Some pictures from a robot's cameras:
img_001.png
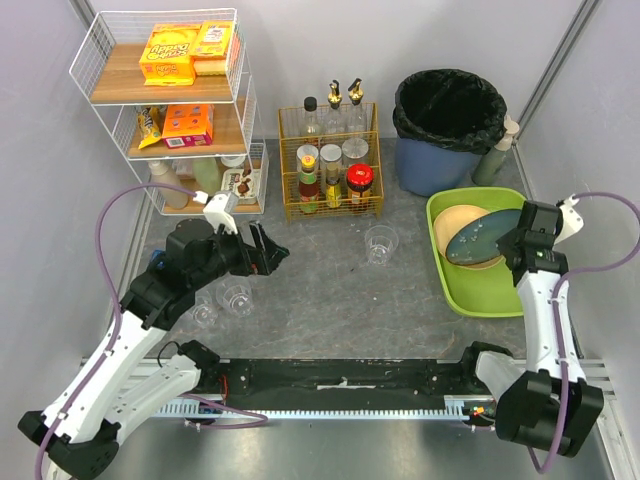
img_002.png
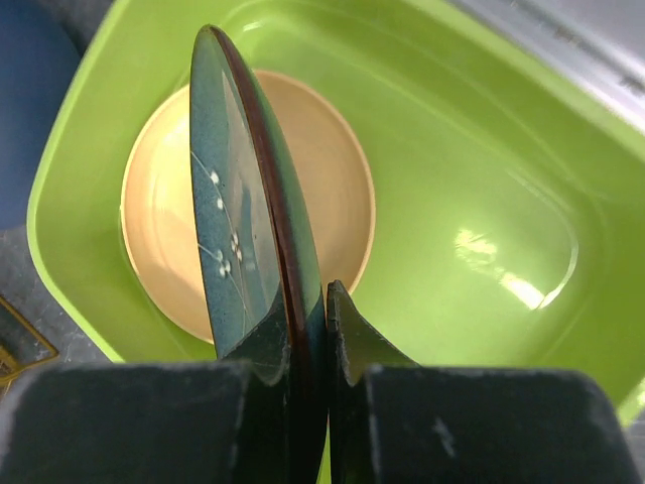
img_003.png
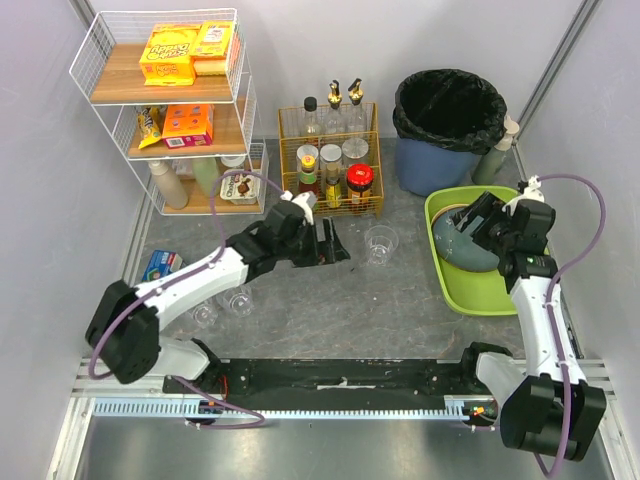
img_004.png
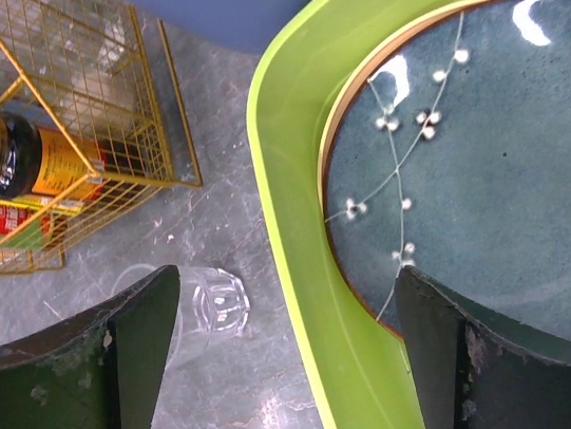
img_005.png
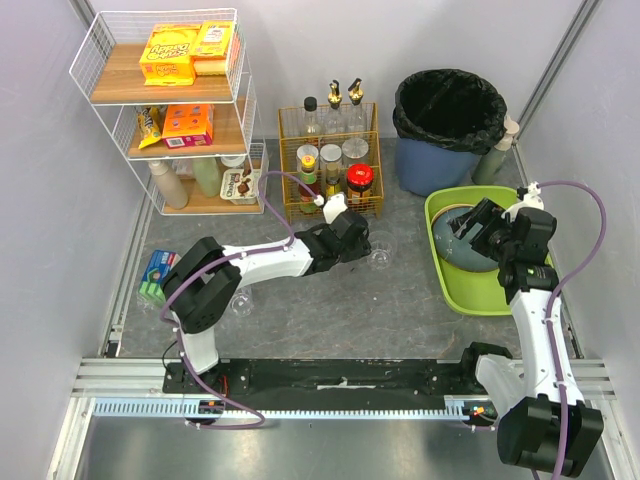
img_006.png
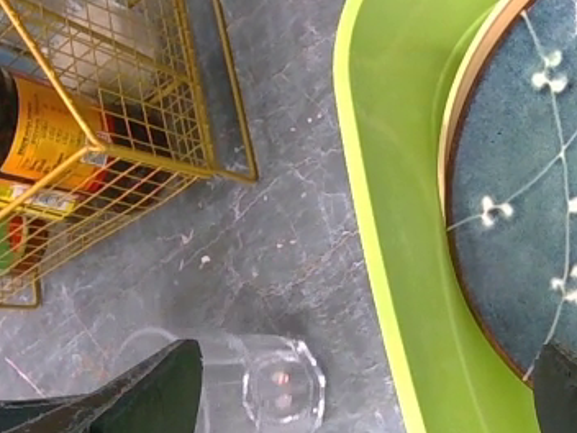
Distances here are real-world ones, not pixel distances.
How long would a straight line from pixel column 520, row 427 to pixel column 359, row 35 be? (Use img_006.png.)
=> About 18.1cm.
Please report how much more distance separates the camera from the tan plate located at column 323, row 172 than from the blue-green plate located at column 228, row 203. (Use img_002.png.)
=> About 4.4cm.
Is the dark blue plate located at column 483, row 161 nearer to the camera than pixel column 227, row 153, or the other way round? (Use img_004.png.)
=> The dark blue plate located at column 483, row 161.
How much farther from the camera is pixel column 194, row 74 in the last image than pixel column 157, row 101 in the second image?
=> 11.4cm.
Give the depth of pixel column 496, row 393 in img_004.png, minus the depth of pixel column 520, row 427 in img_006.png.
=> -18.0cm.
